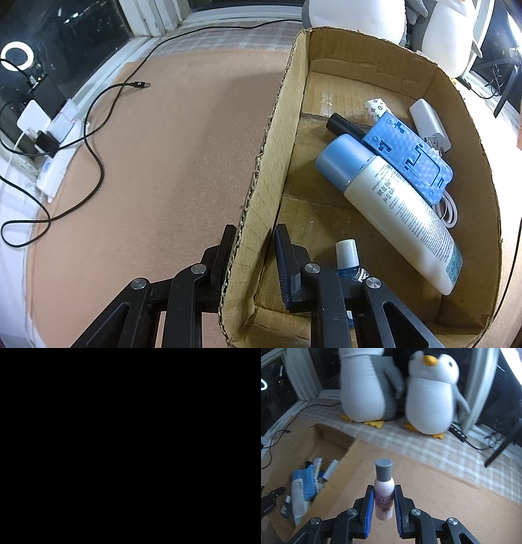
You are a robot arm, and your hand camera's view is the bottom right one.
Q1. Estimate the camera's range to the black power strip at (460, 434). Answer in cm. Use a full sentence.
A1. The z-distance from the camera to the black power strip at (460, 434) is 28.4 cm.

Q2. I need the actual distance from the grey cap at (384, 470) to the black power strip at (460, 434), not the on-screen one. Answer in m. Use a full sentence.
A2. The straight-line distance between the grey cap at (384, 470) and the black power strip at (460, 434) is 0.289 m.

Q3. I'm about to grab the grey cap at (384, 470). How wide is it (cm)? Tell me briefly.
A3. Width-wise, the grey cap at (384, 470) comes in at 1.4 cm.

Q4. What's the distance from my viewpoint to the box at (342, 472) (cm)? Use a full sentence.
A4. The box at (342, 472) has a depth from the camera of 21.3 cm.

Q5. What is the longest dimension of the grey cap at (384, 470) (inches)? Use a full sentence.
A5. Physically, the grey cap at (384, 470) is about 0.8 in in length.

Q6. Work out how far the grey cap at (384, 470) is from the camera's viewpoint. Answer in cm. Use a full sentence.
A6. The camera sees the grey cap at (384, 470) at a depth of 9.9 cm.

